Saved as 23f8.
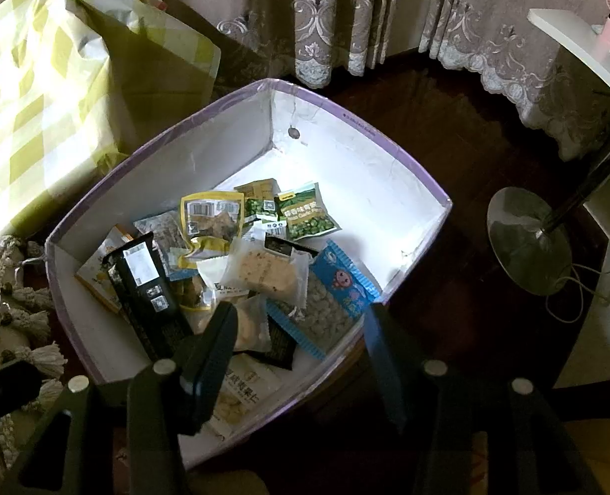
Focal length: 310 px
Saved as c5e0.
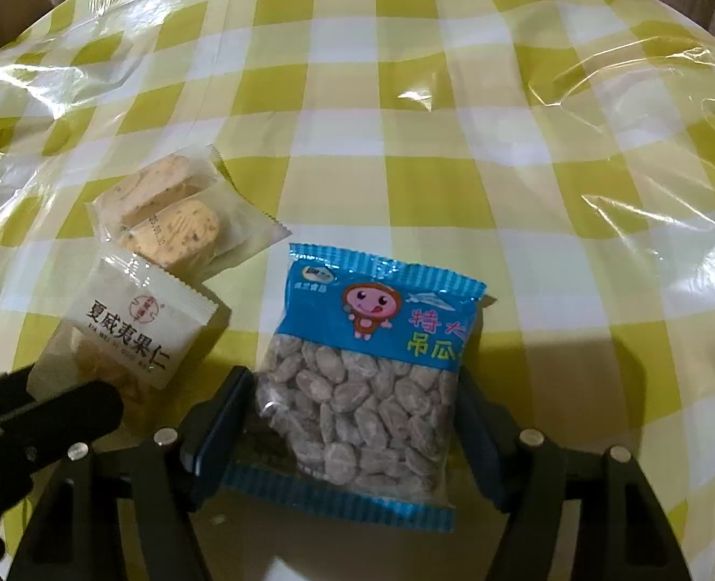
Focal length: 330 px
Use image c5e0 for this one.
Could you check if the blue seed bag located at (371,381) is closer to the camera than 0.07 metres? no
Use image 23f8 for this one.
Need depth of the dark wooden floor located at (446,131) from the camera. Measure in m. 1.140 metres
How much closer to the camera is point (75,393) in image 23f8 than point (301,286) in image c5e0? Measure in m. 0.061 metres
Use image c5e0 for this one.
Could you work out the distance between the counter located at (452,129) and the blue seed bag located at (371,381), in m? 0.180 metres
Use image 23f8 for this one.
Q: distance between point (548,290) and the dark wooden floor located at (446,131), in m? 0.770 metres
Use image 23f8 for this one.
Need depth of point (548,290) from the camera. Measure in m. 0.795 metres
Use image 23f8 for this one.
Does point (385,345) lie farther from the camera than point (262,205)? no
